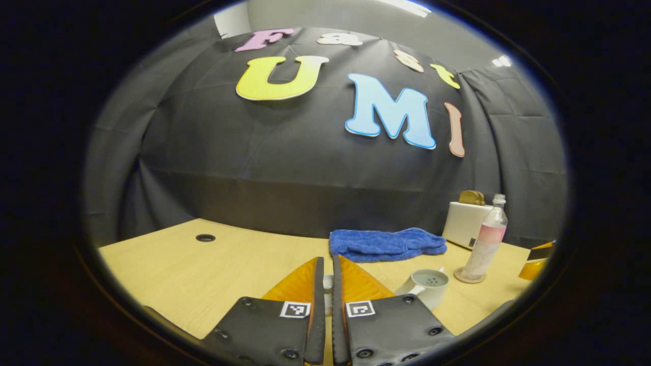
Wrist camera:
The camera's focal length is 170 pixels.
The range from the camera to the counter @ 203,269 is eight inches.
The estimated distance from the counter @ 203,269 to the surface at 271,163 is fifteen inches.
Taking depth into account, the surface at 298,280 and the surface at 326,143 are eighteen inches apart.
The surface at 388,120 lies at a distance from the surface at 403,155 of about six inches.
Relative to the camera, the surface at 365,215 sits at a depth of twenty-one inches.
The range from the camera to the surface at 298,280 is four inches.
